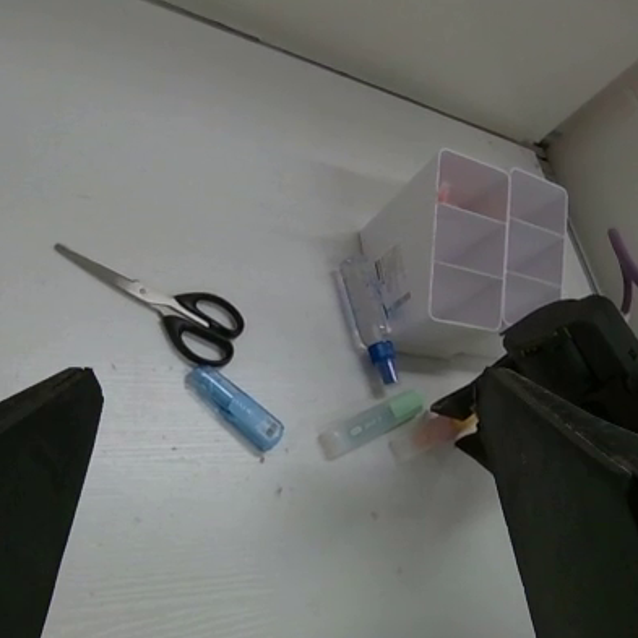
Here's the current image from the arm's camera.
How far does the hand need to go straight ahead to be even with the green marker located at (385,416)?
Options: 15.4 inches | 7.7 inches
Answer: 7.7 inches
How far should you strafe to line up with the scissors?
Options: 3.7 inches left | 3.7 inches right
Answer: 3.7 inches left
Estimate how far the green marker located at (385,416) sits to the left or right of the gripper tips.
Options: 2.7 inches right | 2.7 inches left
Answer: 2.7 inches right
